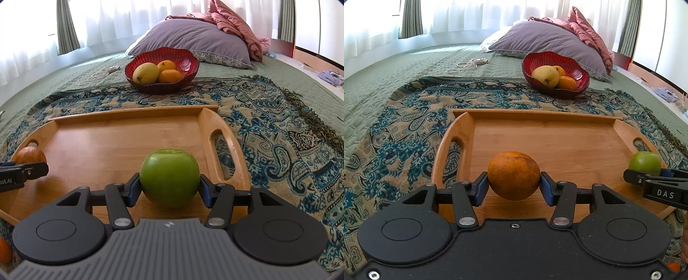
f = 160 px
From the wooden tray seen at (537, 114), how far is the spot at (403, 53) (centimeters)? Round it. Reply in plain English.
About 147 centimeters.

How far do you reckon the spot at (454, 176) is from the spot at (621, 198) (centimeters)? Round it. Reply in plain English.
Straight line: 19 centimeters.

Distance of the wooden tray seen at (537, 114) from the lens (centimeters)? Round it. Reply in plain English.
Close to 29 centimeters.

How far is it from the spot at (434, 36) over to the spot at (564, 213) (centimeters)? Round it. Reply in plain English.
Somewhere around 175 centimeters.

